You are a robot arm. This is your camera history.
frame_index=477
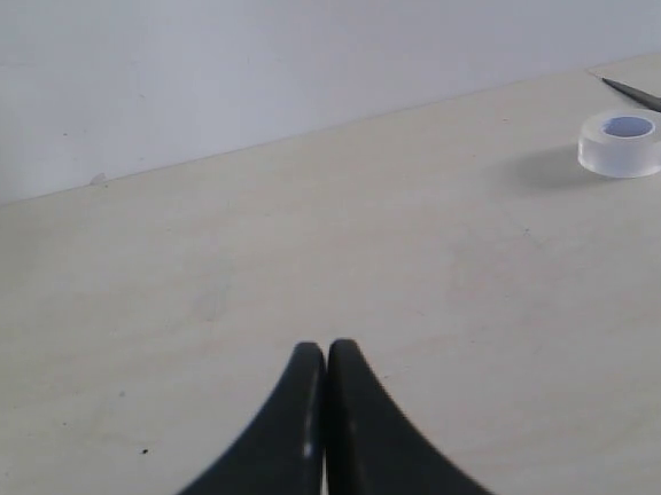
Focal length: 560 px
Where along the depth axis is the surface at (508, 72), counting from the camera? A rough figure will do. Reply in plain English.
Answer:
About 65 cm.
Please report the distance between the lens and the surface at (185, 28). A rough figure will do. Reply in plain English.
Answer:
Around 59 cm.
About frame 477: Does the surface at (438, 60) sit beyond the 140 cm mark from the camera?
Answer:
no
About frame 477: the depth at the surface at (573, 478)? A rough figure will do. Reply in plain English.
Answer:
That's 27 cm.
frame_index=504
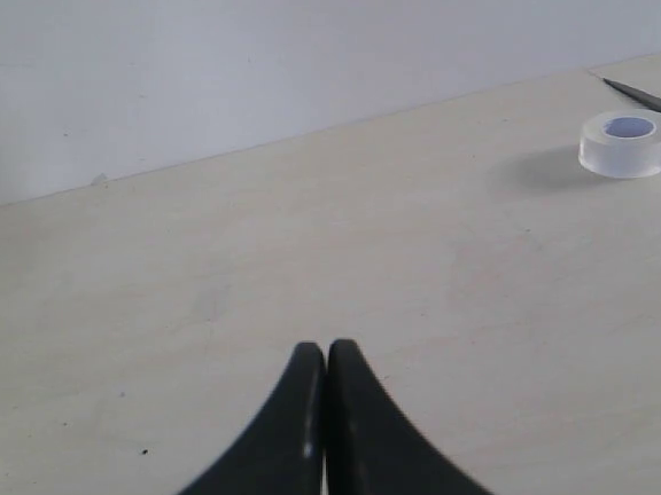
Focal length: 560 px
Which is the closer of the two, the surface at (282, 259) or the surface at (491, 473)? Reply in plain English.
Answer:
The surface at (491, 473) is nearer.
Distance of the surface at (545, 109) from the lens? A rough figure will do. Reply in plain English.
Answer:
Looks like 59 cm.
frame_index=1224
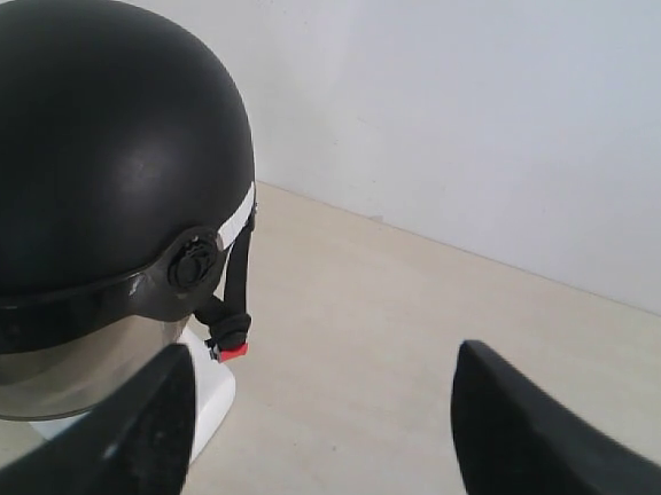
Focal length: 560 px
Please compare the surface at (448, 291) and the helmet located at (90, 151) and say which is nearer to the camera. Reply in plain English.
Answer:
Closer: the helmet located at (90, 151)
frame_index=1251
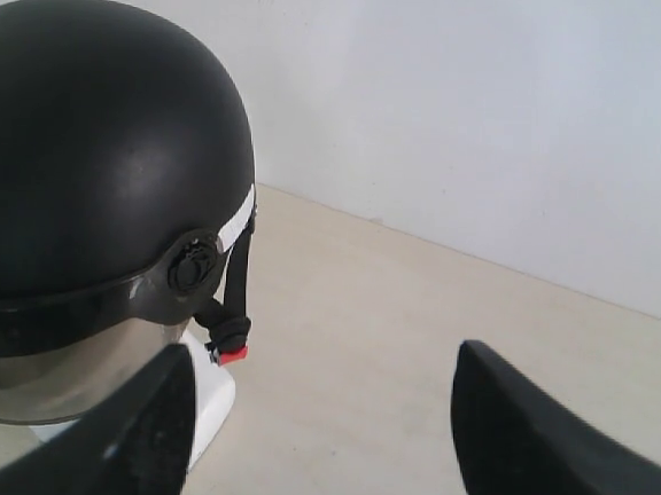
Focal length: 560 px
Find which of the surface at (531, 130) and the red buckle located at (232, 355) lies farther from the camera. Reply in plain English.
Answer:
That's the surface at (531, 130).
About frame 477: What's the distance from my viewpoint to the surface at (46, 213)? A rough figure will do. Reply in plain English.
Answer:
Estimated at 65 cm.
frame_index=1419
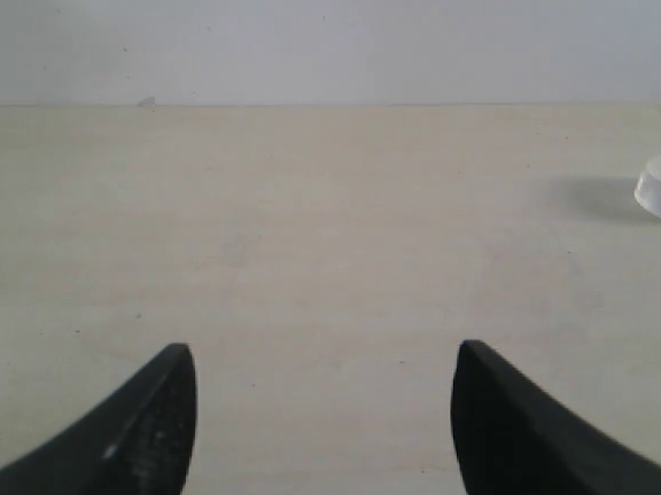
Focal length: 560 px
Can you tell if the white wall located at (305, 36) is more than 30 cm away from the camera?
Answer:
yes
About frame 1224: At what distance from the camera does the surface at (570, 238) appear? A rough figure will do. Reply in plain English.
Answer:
Somewhere near 71 cm.
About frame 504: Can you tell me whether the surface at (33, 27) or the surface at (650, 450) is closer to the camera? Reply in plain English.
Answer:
The surface at (650, 450) sits closer.
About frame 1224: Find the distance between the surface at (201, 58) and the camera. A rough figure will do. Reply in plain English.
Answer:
The depth is 36 cm.
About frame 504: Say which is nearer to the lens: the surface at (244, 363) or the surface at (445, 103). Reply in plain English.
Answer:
The surface at (244, 363) is in front.
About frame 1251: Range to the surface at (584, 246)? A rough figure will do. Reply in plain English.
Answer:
The depth is 71 cm.
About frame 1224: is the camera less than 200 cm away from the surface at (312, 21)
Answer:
yes
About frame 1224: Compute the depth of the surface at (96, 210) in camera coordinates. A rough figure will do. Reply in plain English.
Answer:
Somewhere near 28 cm.
